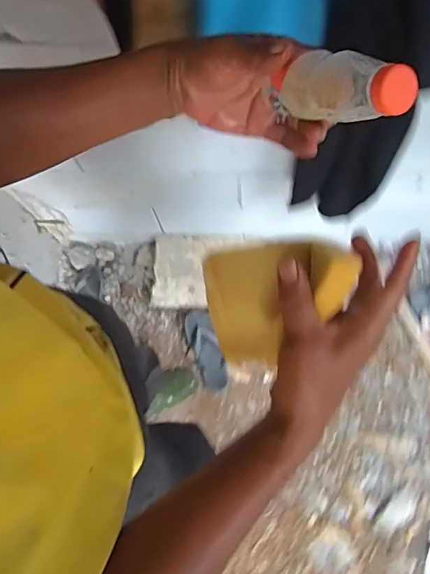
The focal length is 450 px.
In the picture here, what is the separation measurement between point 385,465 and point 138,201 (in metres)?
1.022

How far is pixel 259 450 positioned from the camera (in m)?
0.340

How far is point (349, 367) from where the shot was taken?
0.313 metres

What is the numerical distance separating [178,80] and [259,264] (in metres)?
0.170

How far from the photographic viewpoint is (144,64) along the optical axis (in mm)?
386

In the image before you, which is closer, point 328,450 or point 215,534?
point 215,534

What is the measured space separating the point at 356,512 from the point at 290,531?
0.190 metres

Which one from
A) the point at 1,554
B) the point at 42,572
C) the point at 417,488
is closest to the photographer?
the point at 1,554

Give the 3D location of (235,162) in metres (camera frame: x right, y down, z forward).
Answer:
(0.053, -0.296, 1.076)

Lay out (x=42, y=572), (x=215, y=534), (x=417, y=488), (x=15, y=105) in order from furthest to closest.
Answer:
(x=417, y=488) → (x=15, y=105) → (x=215, y=534) → (x=42, y=572)

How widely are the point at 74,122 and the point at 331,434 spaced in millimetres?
1158

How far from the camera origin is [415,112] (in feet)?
2.745

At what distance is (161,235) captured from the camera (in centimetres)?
149.0

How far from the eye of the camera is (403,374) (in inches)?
51.27

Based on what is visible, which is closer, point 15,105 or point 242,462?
point 242,462

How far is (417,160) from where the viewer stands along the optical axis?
3.323 feet

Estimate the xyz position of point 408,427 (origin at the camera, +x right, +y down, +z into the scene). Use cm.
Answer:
(58.8, 42.5, 132.0)

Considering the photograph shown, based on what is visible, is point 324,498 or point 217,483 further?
point 324,498

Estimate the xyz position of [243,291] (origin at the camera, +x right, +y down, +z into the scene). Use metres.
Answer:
(0.026, 0.004, 0.387)

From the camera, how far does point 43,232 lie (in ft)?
4.673

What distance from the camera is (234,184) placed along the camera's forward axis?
114.5 centimetres

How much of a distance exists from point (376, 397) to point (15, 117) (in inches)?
49.02

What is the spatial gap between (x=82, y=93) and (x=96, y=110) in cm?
1.7
